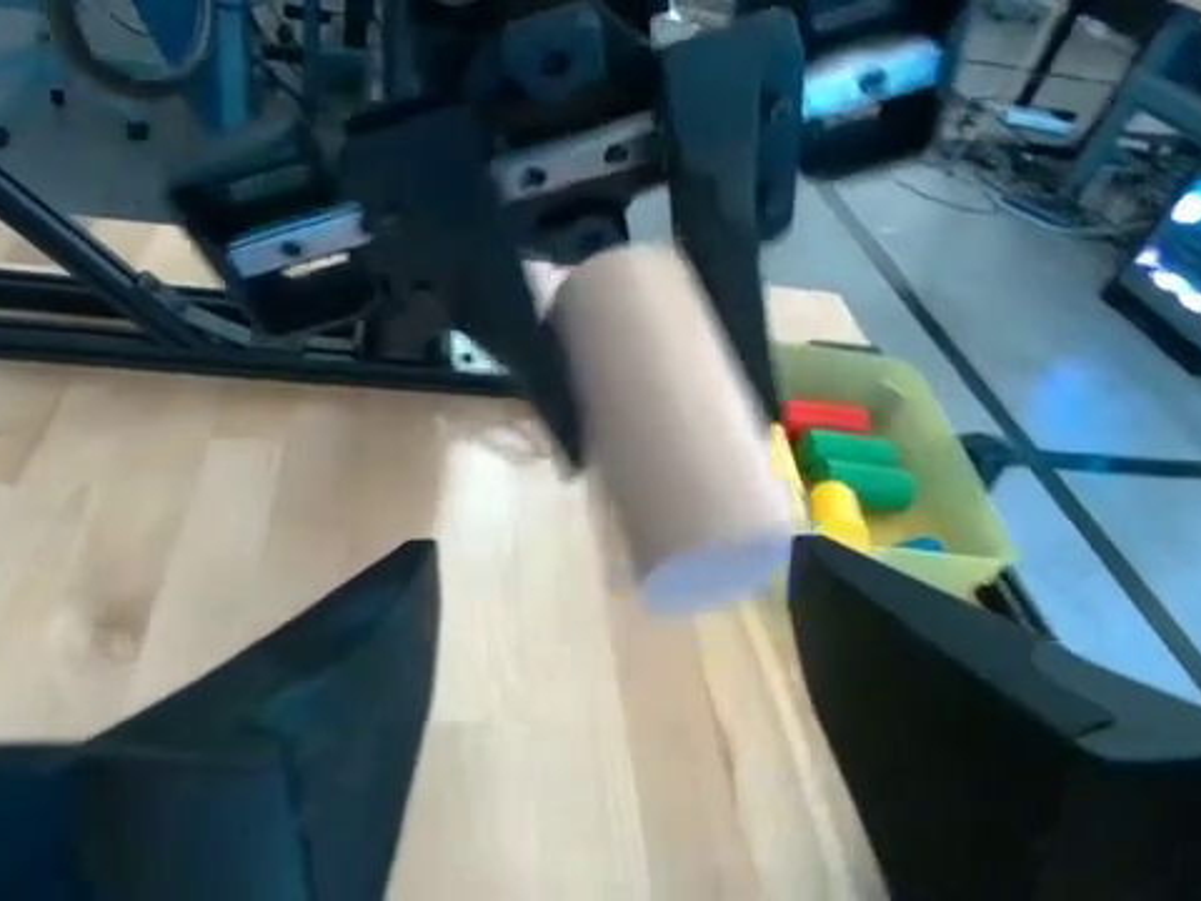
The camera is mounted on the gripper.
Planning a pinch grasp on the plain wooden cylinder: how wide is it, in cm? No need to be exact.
About 3 cm
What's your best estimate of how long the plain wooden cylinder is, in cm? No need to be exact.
About 7 cm
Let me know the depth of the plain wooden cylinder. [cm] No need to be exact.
About 13 cm
